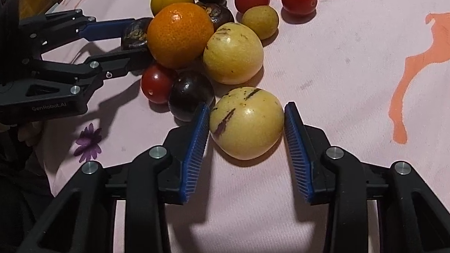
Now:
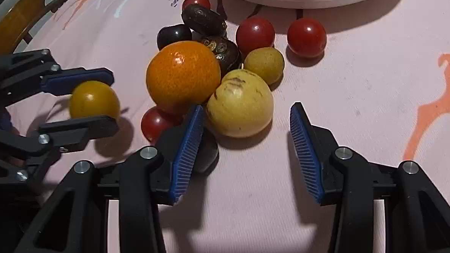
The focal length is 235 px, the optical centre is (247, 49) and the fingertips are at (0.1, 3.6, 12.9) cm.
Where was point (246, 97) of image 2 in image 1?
[233, 42]
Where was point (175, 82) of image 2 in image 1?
[173, 35]
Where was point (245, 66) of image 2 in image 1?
[241, 21]
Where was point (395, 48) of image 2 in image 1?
[383, 7]
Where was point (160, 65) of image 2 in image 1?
[160, 22]
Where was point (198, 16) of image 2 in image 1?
out of view
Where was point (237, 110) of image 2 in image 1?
[226, 54]
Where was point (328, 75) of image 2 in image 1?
[319, 30]
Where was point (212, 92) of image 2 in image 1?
[205, 43]
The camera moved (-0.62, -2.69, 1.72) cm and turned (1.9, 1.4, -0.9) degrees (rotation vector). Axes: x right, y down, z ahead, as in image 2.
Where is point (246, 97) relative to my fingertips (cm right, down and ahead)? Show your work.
In image 1: (233, 42)
Lens distortion: small
With the camera's turn undone = (233, 42) rotated by (-1.9, -1.4, 0.9) degrees = (227, 50)
Shift in y = 50 - 97 = -47 px
Pixels from centre = 50 - 49 = 1 px
Depth = (focal length * move down - pixels from centre * move ahead) / shift = (235 * (-2.69) - 1 * 1.72) / (-47) = (-632.15 - 1.72) / (-47) = -633.87 / (-47) = 13.5 cm
Right of the camera = (x - centre x) * depth / focal length = (246 - 247) * 13.5 / 235 = -0.1 cm
Down from the camera = (y - centre y) * depth / focal length = (97 - 49) * 13.5 / 235 = 2.8 cm
From the fingertips = (right, down, depth) - fingertips = (-0.1, 2.8, 13.5) - (0.1, 3.6, 12.9) = (-0.2, -0.8, 0.6) cm
Would closing now pinch that exact spot? maybe
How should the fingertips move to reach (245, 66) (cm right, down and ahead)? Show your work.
In image 1: (241, 21)
Lens distortion: small
With the camera's turn undone = (241, 21) rotated by (-1.9, -1.4, 0.9) degrees = (236, 29)
Shift in y = 29 - 66 = -37 px
Pixels from centre = 29 - 49 = -20 px
Depth = (focal length * move down - pixels from centre * move ahead) / shift = (235 * (-2.69) - (-20) * 1.72) / (-37) = (-632.15 - (-34.4)) / (-37) = -597.75 / (-37) = 16.2 cm
Right of the camera = (x - centre x) * depth / focal length = (245 - 247) * 16.2 / 235 = -0.1 cm
Down from the camera = (y - centre y) * depth / focal length = (66 - 49) * 16.2 / 235 = 1.2 cm
From the fingertips = (right, down, depth) - fingertips = (-0.1, 1.2, 16.2) - (0.1, 3.6, 12.9) = (-0.2, -2.4, 3.3) cm
Would closing now pinch that exact spot? no
